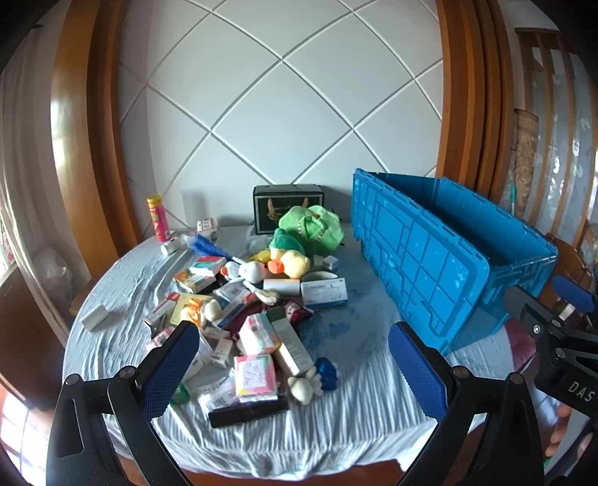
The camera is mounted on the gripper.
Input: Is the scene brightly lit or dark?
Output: Brightly lit
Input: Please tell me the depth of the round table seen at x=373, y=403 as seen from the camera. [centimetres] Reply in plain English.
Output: Roughly 36.3 cm.
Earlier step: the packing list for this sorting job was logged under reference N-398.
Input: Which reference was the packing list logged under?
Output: The packing list was logged under reference N-398.
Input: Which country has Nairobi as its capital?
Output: Kenya
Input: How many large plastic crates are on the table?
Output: There is one large plastic crate on the table.
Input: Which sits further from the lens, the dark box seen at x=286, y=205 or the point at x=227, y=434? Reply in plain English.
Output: I'd go with the dark box seen at x=286, y=205.
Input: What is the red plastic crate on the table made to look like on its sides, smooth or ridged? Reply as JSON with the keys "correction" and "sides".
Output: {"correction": "The plastic crate is blue, not red.", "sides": "ridged"}
